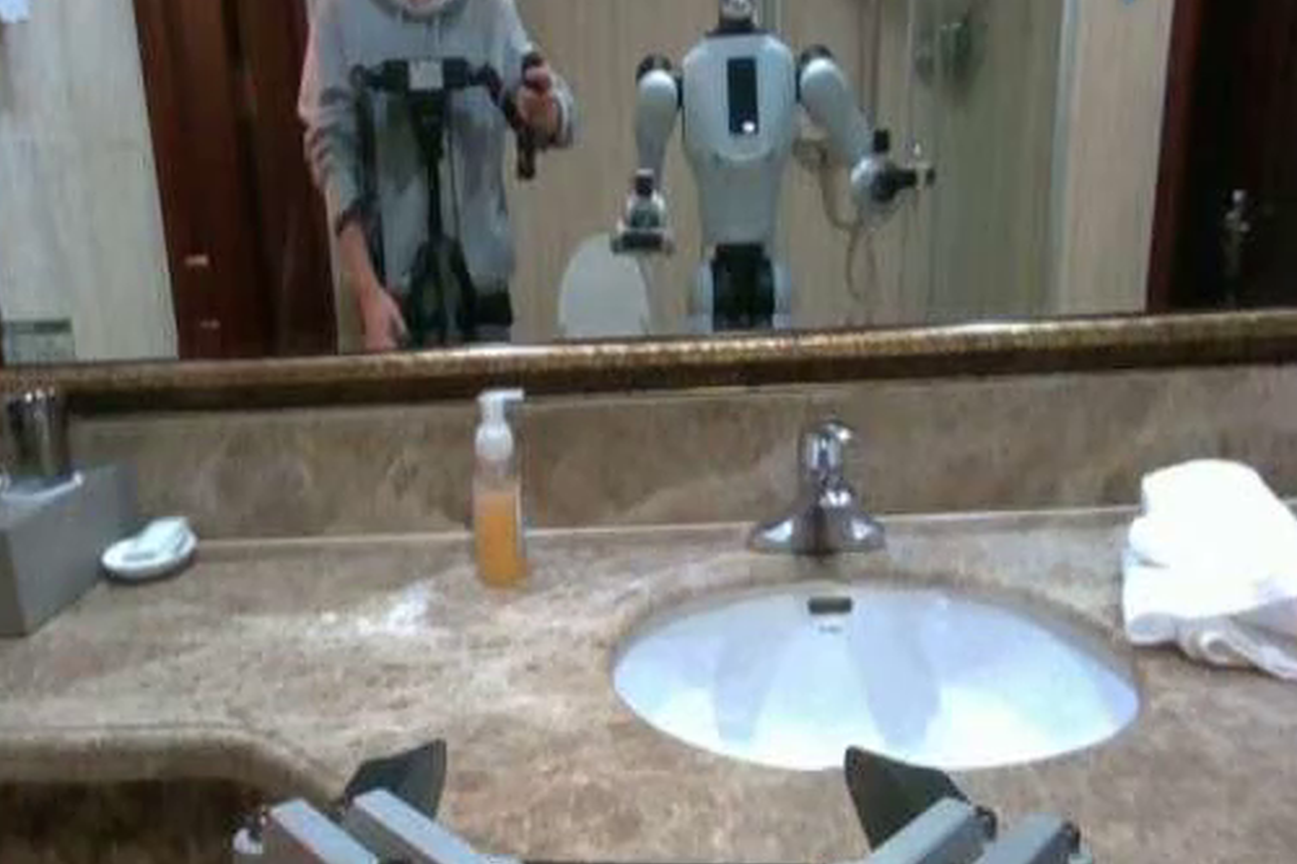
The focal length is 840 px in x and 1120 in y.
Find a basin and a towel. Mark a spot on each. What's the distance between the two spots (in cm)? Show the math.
Basin: at (878, 670), depth ≈ 73.7 cm
Towel: at (1230, 572), depth ≈ 57.4 cm
Gap in the image plane ≈ 20.7 cm
Depth gap = 73.7 - 57.4 = 16.3 cm
Straight-line distance = √(gap in the image plane² + depth gap²) = √(20.7² + 16.3²) = 26.3 cm
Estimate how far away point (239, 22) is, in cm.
178.2
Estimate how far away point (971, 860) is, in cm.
13.0
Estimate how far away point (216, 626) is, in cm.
70.7
